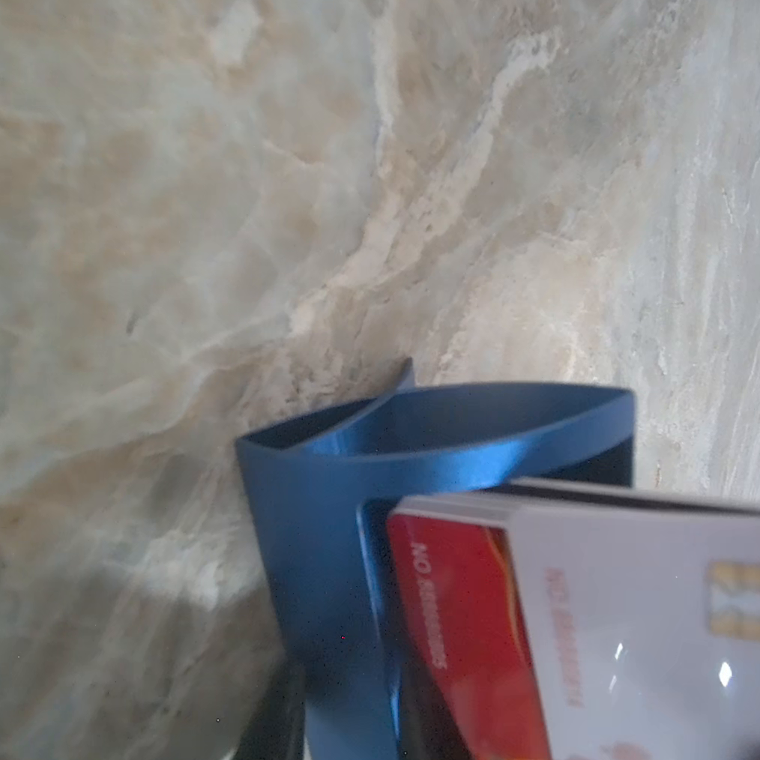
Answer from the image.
> What is the Euclidean distance from the gripper fingertips to the red card at (x=456, y=620) in cm?
3.0 centimetres
